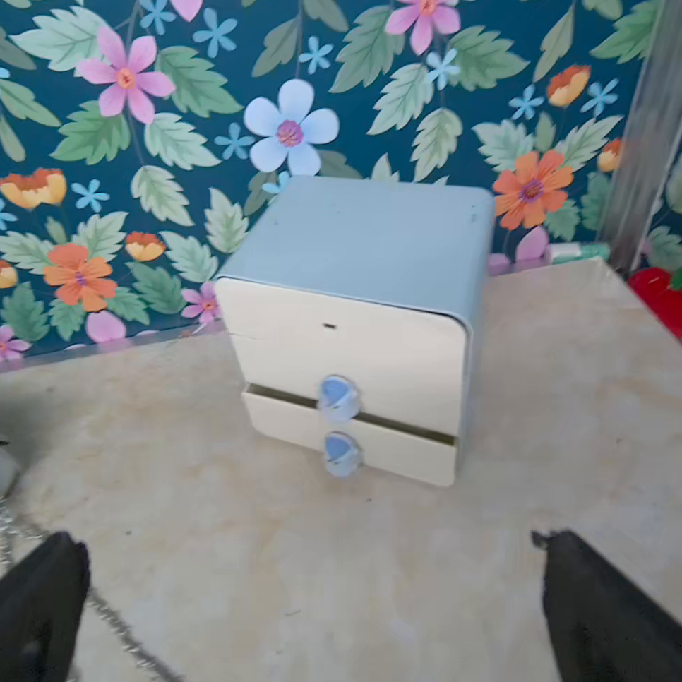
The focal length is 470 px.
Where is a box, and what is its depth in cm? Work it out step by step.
Position in the image: (351, 278)
Endpoints: (220, 305), (474, 338)
Size in the image = sqrt((474 - 220)^2 + (338 - 305)^2) = 256 px
Real size: about 16.4 cm
Distance from the camera = focal length * real size / size in the image = 470 * 16.4 / 256 = 30.1 cm
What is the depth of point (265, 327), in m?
0.330
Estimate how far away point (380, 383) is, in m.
0.322
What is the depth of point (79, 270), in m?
0.497
